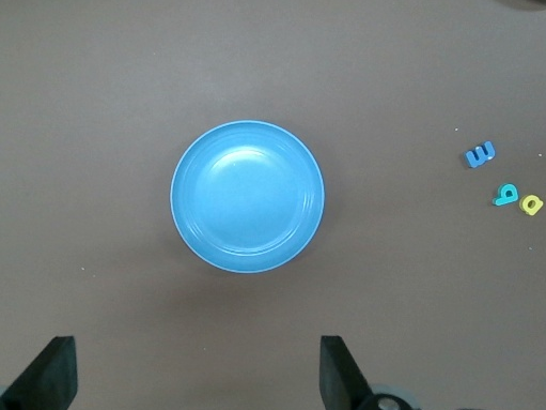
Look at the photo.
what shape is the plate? the plate is round.
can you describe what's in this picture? a blue plate sits on a plain grey-brown surface, with three small colorful letter-like pieces off to the right and two dark gripper fingers at the bottom edge.
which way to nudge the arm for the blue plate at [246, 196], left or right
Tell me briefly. Easy: right.
